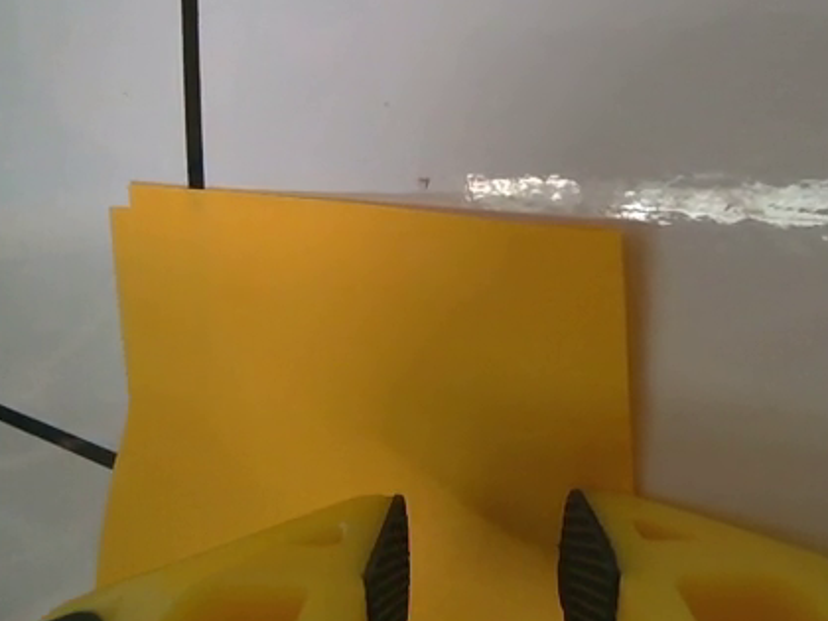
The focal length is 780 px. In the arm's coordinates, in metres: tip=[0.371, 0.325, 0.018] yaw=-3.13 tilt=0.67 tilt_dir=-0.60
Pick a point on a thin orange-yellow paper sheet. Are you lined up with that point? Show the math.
Thin orange-yellow paper sheet: pixel (328, 353)
Spot straight below the gripper: (514, 515)
Error right in the image ≈ -0.030 m
Error up in the image ≈ 0.017 m
Image right, in the arm's axes = (cos(yaw), sin(yaw)) = (cos(-3.13), sin(-3.13)) = (-1.000, -0.012)
Image up, in the arm's axes = (-sin(yaw), cos(yaw)) = (0.012, -1.000)
Move = error right * image right + error up * image up = -0.030 * (-1.000, -0.012) + 0.017 * (0.012, -1.000) = (0.030, -0.017) m
New position = tip + move = (0.371, 0.325) + (0.030, -0.017) = (0.401, 0.308) m
Length of the move = sqrt(0.030^2 + (-0.017)^2) = 0.034 m
Lined up (within 0.02 m)? 0.034 >= 0.02, so no
